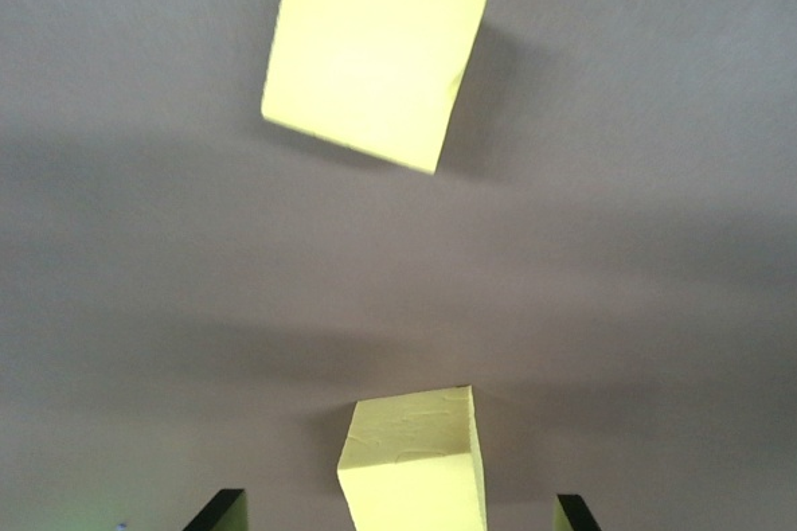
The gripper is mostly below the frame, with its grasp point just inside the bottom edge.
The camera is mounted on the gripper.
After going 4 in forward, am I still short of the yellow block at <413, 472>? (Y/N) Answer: N
